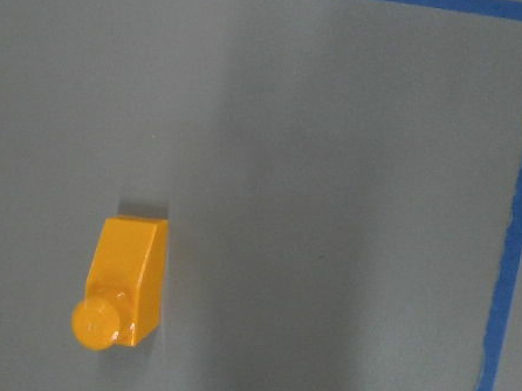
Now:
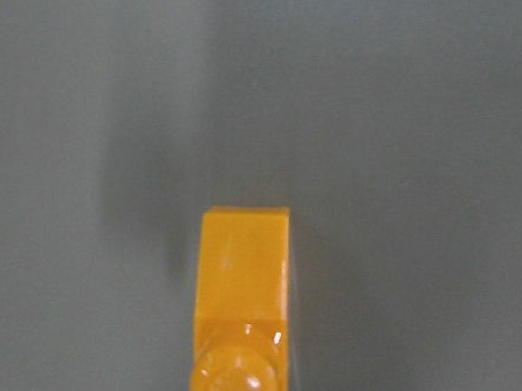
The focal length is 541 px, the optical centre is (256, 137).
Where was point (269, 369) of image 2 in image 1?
[116, 315]
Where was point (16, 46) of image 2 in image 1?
[7, 98]
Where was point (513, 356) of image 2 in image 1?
[304, 334]
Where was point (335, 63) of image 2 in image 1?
[204, 126]
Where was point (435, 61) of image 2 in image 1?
[268, 130]
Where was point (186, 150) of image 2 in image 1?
[106, 175]
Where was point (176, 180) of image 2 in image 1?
[98, 194]
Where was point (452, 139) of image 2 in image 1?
[275, 184]
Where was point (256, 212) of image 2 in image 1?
[142, 220]
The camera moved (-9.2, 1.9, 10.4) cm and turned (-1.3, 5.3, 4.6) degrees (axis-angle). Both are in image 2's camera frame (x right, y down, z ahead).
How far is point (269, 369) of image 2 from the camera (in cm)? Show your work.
In image 1: (116, 315)
Lens distortion: small
Corrected for the turn = (116, 315) rotated by (1.3, -5.3, -4.6) degrees = (77, 319)
Shift in x = 77 - 269 = -192 px
Pixels from centre = 77 - 256 = -179 px
Depth = (focal length * move right - pixels from centre * move ahead) / shift = (541 * (-9.2) - (-179) * 10.4) / (-192) = (-4977.2 - (-1861.6)) / (-192) = -3115.6 / (-192) = 16.2 cm
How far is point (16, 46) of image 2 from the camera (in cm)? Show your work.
In image 1: (7, 98)
Lens distortion: small
Corrected for the turn = (7, 98) rotated by (1.3, -5.3, -4.6) degrees = (-60, 107)
Shift in x = -60 - 16 = -76 px
Pixels from centre = -60 - 256 = -316 px
Depth = (focal length * move right - pixels from centre * move ahead) / shift = (541 * (-9.2) - (-316) * 10.4) / (-76) = (-4977.2 - (-3286.4)) / (-76) = -1690.8 / (-76) = 22.2 cm
